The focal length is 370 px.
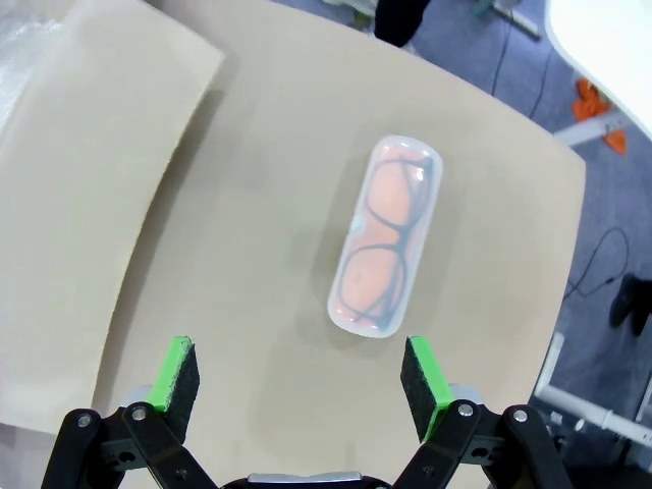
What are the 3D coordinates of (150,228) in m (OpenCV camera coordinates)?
(-0.142, -0.019, 0.274)

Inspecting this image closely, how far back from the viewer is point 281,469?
284mm

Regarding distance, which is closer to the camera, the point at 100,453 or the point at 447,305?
the point at 100,453

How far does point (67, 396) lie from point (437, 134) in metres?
0.386

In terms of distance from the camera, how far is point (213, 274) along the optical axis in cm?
28.1

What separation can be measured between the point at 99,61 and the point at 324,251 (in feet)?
0.738

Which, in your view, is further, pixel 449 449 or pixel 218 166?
pixel 218 166

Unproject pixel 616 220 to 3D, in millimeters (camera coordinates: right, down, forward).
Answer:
(1382, -148, 1361)

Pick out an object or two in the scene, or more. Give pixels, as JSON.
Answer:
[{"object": "translucent pink glasses case", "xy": [387, 250]}]

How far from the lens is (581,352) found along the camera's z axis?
1317mm

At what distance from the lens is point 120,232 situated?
238mm

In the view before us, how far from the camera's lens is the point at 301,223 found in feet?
0.956

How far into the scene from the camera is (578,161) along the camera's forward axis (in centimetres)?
33.8

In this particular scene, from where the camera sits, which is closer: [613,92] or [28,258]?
[28,258]

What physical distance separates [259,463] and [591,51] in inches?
25.29

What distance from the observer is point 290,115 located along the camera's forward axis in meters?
0.293

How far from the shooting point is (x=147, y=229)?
0.273 metres

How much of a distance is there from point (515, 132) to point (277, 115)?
0.771ft
